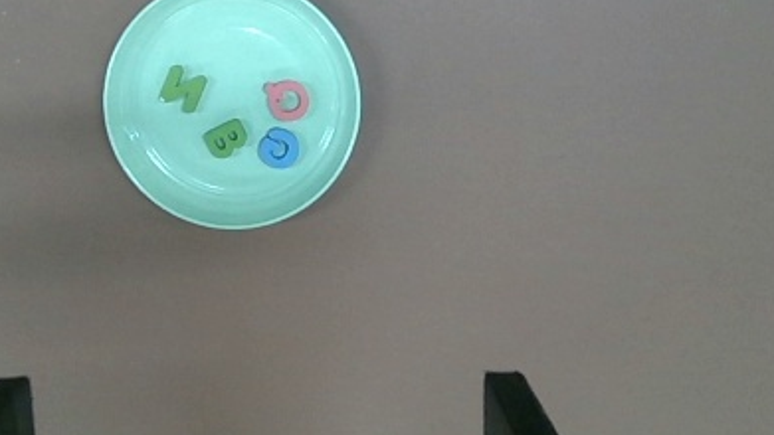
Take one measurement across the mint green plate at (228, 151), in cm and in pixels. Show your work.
True size: about 19.7 cm
Opposite edges: (103, 102), (359, 102)
Apparent size = 359 - 103 = 256 px
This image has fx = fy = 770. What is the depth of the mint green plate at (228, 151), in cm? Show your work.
Distance = focal length * true size / apparent size = 770 * 19.7 / 256 = 59.3 cm
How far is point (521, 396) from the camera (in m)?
0.134
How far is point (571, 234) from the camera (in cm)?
62.8
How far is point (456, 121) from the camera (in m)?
0.615
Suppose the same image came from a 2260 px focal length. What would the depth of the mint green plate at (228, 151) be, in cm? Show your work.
Distance = focal length * true size / apparent size = 2260 * 19.7 / 256 = 173.9 cm
